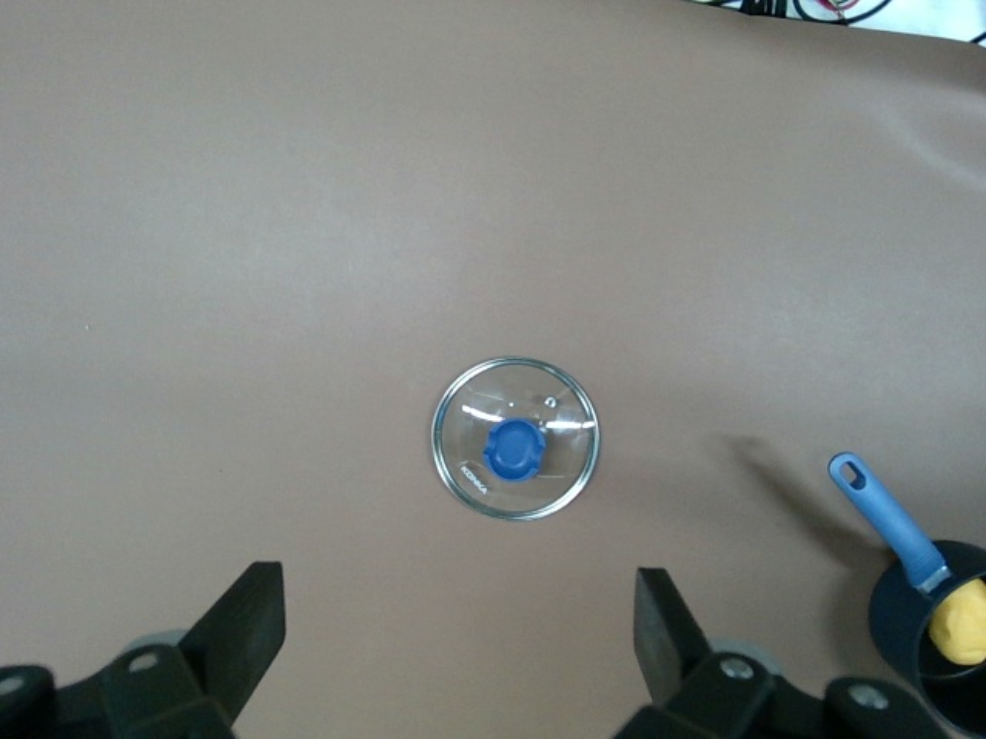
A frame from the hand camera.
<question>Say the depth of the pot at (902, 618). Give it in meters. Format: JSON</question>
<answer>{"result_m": 0.57}</answer>
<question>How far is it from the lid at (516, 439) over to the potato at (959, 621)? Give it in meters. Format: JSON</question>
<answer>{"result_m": 0.46}</answer>
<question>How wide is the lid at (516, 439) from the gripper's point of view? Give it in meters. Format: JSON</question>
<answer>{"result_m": 0.17}</answer>
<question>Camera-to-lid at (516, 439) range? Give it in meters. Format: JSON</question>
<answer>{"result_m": 0.56}</answer>
